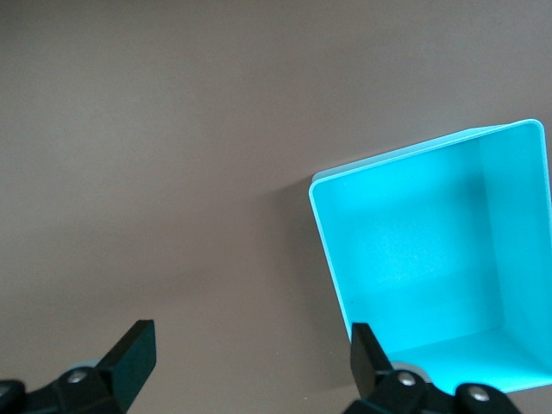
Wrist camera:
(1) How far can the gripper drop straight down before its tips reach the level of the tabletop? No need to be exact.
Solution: 12in
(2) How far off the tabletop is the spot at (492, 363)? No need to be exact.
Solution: 2in
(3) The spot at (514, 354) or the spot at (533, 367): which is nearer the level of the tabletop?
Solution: the spot at (514, 354)
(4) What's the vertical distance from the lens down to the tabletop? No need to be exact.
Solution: 17in
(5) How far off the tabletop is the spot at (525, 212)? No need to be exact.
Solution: 3in
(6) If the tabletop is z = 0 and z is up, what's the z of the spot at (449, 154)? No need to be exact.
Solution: 0in
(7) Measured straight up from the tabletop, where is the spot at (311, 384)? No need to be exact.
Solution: 0in
